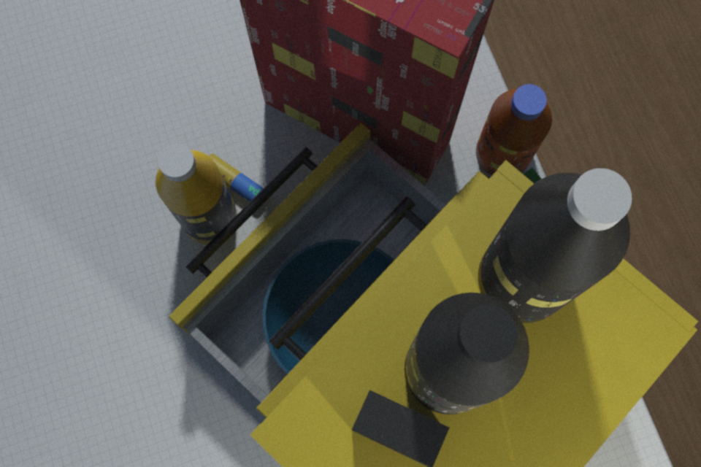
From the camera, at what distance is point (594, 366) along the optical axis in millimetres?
615

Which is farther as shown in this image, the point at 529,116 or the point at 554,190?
the point at 529,116

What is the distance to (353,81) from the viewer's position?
732 millimetres

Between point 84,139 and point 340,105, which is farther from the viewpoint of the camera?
point 84,139

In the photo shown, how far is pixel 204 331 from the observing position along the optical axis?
0.803 metres

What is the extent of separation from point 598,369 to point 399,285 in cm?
15.8

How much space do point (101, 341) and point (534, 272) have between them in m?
0.513

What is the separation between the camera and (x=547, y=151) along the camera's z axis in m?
1.566

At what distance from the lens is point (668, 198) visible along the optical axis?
154.2 cm

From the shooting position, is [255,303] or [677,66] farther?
[677,66]

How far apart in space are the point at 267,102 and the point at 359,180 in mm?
137

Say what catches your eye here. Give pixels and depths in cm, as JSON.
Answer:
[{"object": "block", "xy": [400, 429], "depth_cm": 56.9}, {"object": "battery", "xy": [236, 179], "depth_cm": 86.8}]

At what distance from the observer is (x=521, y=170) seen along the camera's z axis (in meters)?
0.877

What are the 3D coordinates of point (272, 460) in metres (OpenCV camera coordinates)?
(-0.076, 0.221, 0.816)

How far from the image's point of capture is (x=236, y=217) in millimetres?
813

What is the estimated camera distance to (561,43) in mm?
1622

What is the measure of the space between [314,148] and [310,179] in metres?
0.127

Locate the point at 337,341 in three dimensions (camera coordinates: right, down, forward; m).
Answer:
(-0.009, 0.080, 0.620)
